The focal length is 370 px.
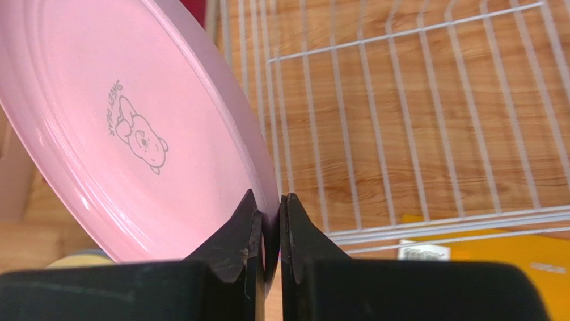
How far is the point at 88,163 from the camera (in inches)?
9.06

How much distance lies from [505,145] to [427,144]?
0.07 m

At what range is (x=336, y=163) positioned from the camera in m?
0.39

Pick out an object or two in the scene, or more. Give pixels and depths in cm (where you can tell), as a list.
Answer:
- white wire dish rack [445,82]
- pink plate [112,116]: 19.6 cm

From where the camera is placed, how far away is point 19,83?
211 millimetres

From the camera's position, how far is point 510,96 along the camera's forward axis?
0.36 m

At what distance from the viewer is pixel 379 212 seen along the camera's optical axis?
37.0 cm

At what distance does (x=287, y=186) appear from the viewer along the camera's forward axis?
0.40 metres

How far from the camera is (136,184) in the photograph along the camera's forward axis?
216 millimetres

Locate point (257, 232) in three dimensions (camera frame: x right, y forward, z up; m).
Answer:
(-0.007, 0.099, -0.019)

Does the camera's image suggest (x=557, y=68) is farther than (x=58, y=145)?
Yes

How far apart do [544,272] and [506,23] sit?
24.0 cm

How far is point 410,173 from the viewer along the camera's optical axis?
0.37 meters

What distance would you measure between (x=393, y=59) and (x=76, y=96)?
1.026 feet

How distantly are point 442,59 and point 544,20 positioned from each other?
99 millimetres

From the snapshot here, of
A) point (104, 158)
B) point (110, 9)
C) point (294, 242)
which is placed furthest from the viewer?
point (104, 158)

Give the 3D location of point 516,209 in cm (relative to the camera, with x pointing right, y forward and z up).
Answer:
(21.1, 33.6, -4.4)

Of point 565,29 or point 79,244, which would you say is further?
point 79,244
